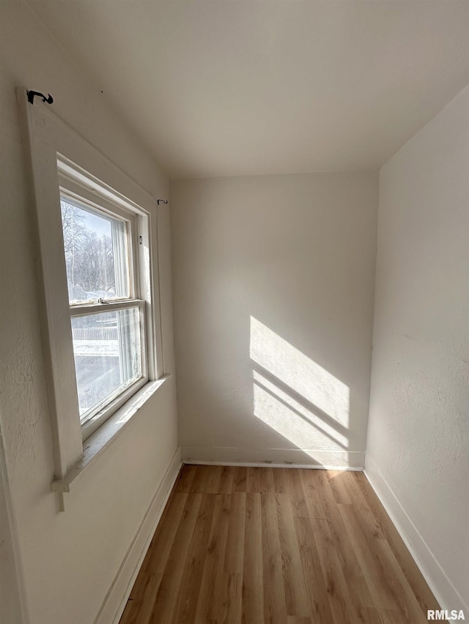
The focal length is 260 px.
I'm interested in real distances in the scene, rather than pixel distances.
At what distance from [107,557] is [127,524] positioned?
19 centimetres

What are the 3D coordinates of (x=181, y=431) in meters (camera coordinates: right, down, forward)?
(-0.45, 1.01, 2.20)

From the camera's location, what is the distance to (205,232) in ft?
6.61

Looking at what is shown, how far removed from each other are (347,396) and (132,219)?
202cm

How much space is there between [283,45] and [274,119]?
401mm

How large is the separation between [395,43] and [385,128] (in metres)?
0.57

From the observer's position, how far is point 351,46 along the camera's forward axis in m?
0.91

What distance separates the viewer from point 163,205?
6.18ft

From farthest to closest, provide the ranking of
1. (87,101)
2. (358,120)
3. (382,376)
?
1. (382,376)
2. (358,120)
3. (87,101)

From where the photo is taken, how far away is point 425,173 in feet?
4.60

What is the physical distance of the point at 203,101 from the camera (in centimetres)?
117

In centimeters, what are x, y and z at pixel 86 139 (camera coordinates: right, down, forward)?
(-59, -70, 104)

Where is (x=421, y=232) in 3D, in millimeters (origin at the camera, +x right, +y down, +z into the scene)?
(1033, -441, 1431)

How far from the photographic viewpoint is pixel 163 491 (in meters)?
1.79

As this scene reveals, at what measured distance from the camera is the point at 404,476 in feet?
5.14

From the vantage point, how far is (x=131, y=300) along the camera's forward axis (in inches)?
61.9

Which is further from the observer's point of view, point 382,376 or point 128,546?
point 382,376

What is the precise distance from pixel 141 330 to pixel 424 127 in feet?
6.56

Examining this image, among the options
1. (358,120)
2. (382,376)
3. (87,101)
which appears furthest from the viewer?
(382,376)

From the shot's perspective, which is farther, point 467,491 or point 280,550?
point 280,550

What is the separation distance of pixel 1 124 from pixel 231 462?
2388 millimetres

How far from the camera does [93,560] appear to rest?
3.43ft

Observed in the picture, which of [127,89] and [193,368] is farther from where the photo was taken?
[193,368]
